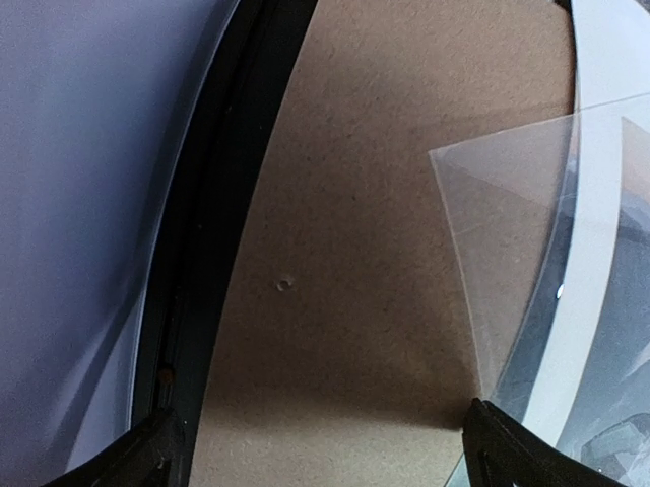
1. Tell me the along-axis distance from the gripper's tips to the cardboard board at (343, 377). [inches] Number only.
0.2
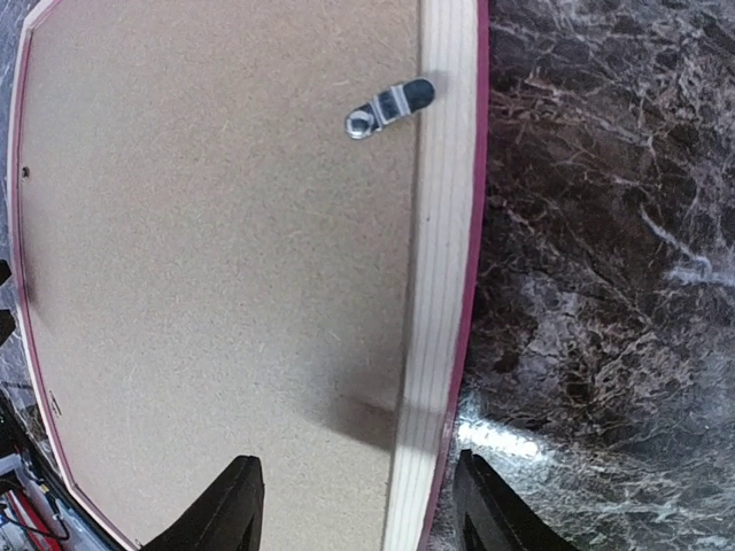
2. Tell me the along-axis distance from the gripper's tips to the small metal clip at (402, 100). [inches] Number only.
1.5
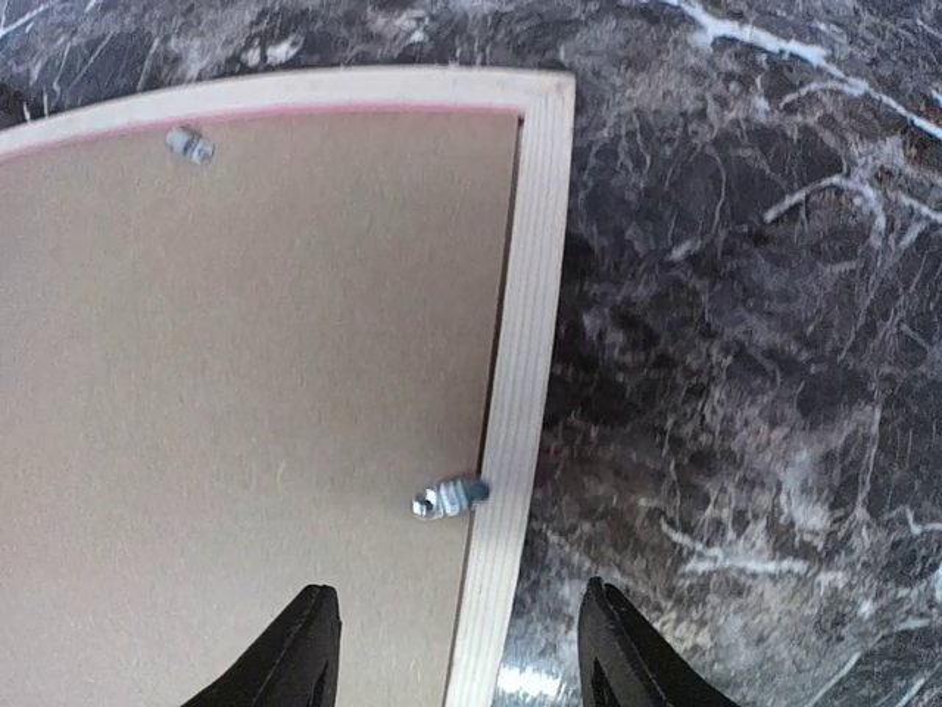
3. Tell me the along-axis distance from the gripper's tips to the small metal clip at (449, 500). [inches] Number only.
2.0
